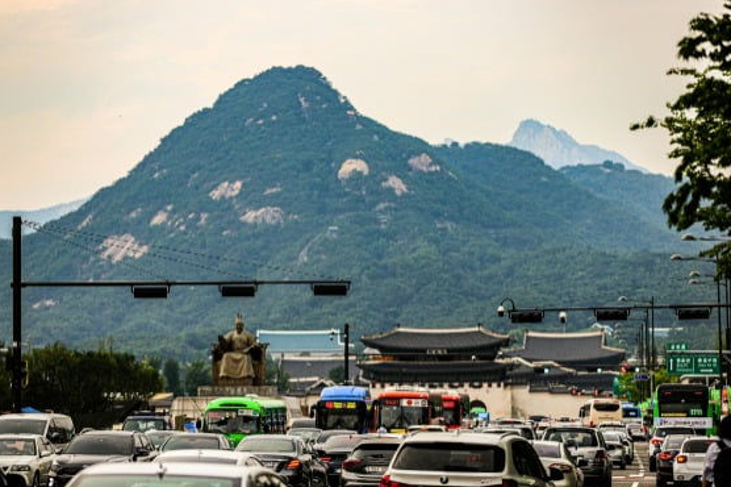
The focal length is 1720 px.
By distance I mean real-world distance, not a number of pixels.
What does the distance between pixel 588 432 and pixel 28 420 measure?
14485 mm

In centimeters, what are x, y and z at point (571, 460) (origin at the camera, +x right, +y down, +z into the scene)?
(391, 411, 3261)

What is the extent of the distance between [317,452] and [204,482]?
31.8 meters

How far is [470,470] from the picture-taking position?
20.7m

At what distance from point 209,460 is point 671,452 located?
27834mm

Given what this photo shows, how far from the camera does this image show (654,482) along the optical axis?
166 ft

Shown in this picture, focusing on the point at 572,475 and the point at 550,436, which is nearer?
the point at 572,475

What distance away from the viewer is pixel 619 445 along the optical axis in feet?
205

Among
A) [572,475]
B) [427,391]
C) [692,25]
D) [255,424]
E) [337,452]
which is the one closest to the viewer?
[692,25]

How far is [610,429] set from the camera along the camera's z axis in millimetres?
74036

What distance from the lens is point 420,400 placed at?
6638cm

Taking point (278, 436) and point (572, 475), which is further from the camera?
point (278, 436)

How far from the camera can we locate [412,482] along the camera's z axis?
68.8 feet

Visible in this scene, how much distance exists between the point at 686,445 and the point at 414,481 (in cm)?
2327

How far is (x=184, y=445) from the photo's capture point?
35.5m

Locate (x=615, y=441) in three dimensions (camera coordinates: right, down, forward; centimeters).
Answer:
(925, 731, 6341)

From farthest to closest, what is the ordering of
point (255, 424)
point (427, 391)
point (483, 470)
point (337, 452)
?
point (427, 391), point (255, 424), point (337, 452), point (483, 470)

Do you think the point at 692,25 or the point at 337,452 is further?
the point at 337,452

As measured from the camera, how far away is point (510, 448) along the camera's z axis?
21.2 meters

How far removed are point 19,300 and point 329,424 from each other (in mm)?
17091

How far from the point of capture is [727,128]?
27.9 metres

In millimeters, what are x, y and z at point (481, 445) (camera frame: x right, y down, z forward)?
(1417, 2458, 20896)

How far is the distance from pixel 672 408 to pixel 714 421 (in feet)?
7.37
